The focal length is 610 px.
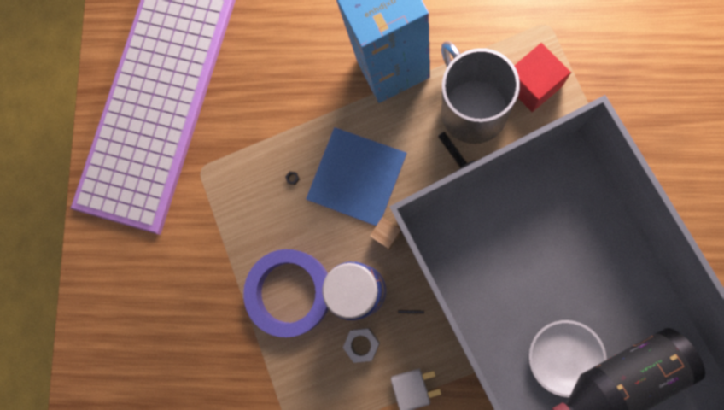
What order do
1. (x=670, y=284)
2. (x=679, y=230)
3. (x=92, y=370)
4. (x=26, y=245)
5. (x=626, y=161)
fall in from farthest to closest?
(x=26, y=245), (x=92, y=370), (x=670, y=284), (x=626, y=161), (x=679, y=230)

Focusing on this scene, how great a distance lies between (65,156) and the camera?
5.863 feet

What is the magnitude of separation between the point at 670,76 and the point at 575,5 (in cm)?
14.9

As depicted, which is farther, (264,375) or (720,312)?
(264,375)

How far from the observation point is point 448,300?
0.755 m

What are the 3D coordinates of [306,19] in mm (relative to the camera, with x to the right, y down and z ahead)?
(-75, -254, 833)

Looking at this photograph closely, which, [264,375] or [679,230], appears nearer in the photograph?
[679,230]

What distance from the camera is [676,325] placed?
71.9 centimetres

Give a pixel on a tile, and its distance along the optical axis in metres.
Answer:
[356, 176], 0.789 metres

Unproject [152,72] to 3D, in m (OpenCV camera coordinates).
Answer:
(-0.286, -0.181, 0.831)

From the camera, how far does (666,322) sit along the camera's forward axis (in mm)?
721

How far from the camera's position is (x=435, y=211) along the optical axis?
772mm

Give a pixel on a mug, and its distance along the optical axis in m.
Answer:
(476,93), 0.786 m

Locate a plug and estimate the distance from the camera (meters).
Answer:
(412, 389), 0.729 meters

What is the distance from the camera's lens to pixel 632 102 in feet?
2.510

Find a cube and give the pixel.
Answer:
[386, 233]

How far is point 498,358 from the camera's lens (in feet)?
2.422

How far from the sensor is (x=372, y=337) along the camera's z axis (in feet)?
2.435

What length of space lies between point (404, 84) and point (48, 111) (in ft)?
4.721

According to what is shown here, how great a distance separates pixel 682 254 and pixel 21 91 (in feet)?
6.078

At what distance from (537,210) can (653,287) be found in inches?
6.39
